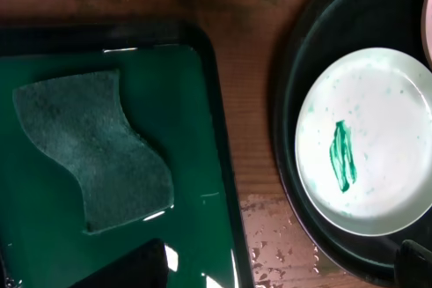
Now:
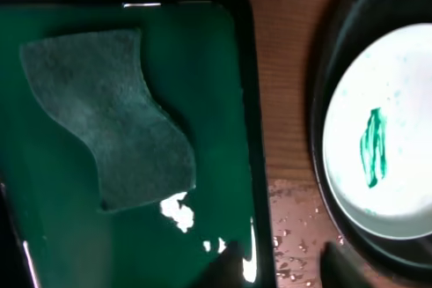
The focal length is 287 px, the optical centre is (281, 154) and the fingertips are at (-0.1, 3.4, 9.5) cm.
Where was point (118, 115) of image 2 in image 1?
[100, 143]
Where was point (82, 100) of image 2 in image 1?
[68, 133]
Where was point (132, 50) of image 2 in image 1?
[112, 88]
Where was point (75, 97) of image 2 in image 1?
[61, 130]
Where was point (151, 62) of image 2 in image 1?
[129, 98]
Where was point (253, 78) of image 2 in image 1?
[219, 105]
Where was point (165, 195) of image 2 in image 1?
[146, 213]
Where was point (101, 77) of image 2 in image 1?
[85, 111]
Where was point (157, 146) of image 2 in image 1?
[137, 169]
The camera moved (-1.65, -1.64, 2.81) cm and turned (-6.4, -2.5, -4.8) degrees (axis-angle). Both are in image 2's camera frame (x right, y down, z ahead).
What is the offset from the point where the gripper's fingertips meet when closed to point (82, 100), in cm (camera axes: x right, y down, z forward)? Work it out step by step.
In image 1: (68, 133)
Lens distortion: small
Without the rotation = (68, 133) rotated by (6.4, 2.5, 4.8) degrees = (87, 84)
Disparity in y = 84 - 100 = -16 px
Pixels from centre = 84 - 154 = -70 px
Depth = (focal length · move down - pixels from centre · move ahead) / disparity = (287 · (-1.64) - (-70) · 2.81) / (-16) = (-470.68 - (-196.7)) / (-16) = -273.98 / (-16) = 17.1 cm
Right of the camera ≈ -12.1 cm
Down from the camera ≈ -3.2 cm
From the fingertips = (right, down, depth) - fingertips = (-12.1, -3.2, 17.1) - (-0.1, 3.4, 9.5) = (-12.0, -6.6, 7.6) cm
Between the fingers? no
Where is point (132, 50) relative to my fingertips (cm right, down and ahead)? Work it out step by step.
In image 1: (112, 88)
Lens distortion: small
Without the rotation = (112, 88) rotated by (6.4, 2.5, 4.8) degrees = (130, 42)
Disparity in y = 42 - 50 = -8 px, too small to triangulate
Depth by eye ≈ 18.0 cm
Right of the camera ≈ -9.5 cm
Down from the camera ≈ -6.6 cm
From the fingertips = (right, down, depth) - fingertips = (-9.5, -6.6, 18.0) - (-0.1, 3.4, 9.5) = (-9.4, -10.0, 8.5) cm
Between the fingers? no
